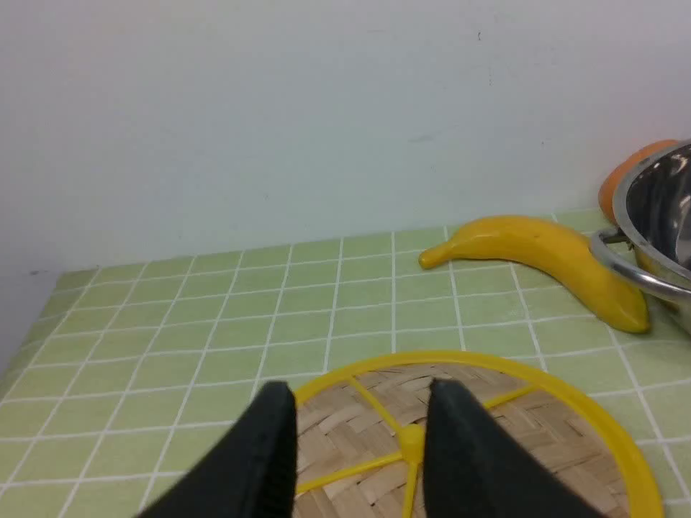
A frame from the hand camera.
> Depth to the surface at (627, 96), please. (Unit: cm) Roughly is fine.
Roughly 53 cm from the viewpoint.
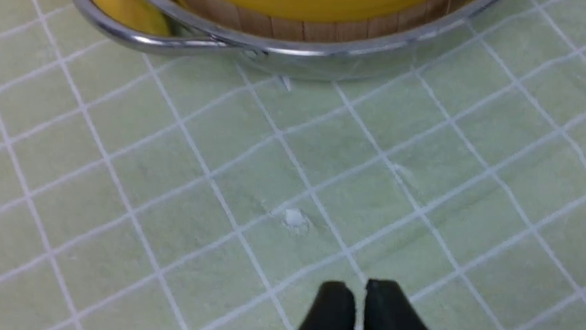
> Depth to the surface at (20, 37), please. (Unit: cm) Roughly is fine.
Roughly 43 cm from the viewpoint.
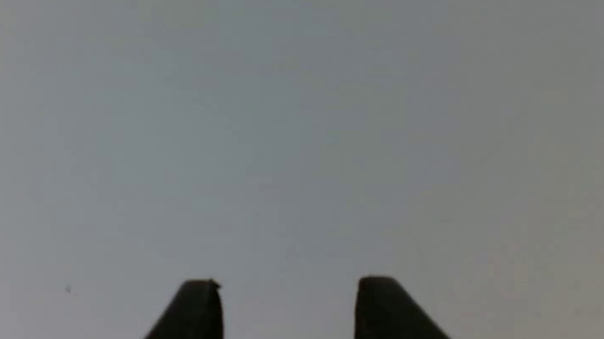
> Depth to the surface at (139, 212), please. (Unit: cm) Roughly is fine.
Roughly 59 cm from the viewpoint.
